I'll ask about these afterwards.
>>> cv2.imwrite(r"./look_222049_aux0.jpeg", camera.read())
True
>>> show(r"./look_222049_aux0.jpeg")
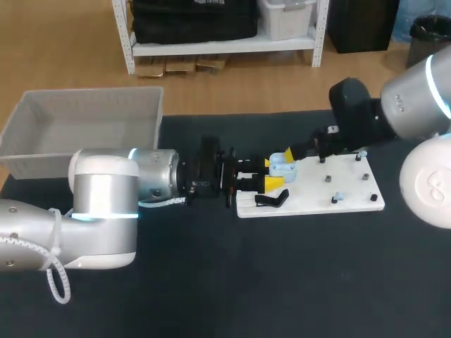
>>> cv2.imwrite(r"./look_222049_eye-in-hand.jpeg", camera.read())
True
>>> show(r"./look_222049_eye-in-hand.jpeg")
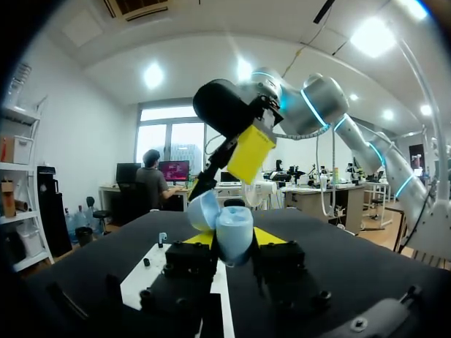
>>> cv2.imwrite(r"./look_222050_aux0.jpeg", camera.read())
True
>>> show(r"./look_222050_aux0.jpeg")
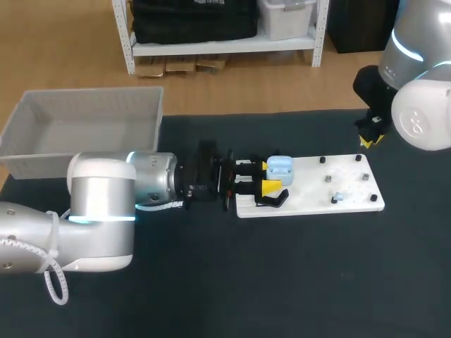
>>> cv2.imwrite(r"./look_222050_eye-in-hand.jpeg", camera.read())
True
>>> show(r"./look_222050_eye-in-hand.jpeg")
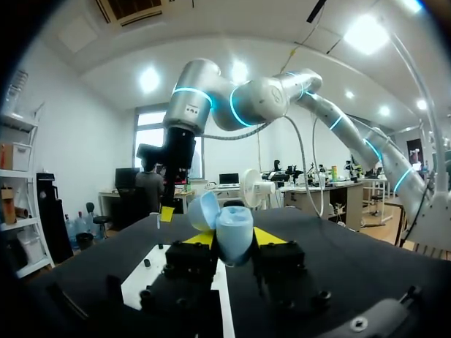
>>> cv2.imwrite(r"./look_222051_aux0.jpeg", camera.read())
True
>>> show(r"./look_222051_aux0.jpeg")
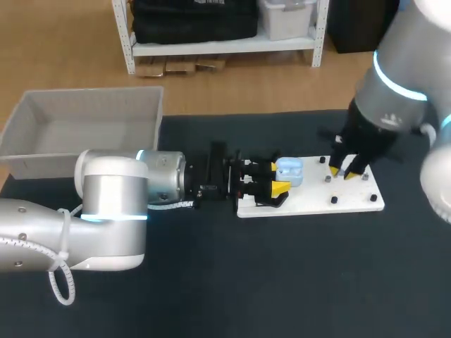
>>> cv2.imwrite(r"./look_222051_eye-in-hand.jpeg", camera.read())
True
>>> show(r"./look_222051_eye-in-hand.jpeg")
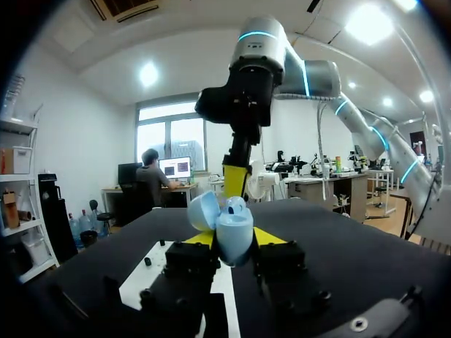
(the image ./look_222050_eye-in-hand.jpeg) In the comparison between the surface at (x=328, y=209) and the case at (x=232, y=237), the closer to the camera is the case at (x=232, y=237).
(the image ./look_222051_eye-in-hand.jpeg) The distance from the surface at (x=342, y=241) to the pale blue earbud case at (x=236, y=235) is 0.27 meters.
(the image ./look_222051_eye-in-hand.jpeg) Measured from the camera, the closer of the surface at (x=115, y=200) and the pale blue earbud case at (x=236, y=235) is the pale blue earbud case at (x=236, y=235).
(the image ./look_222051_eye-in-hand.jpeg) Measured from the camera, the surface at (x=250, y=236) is 0.09 meters away.
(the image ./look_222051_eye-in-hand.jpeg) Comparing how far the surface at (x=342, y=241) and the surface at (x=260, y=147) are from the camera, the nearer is the surface at (x=342, y=241).
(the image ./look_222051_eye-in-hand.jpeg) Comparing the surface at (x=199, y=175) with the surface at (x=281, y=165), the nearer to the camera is the surface at (x=281, y=165).
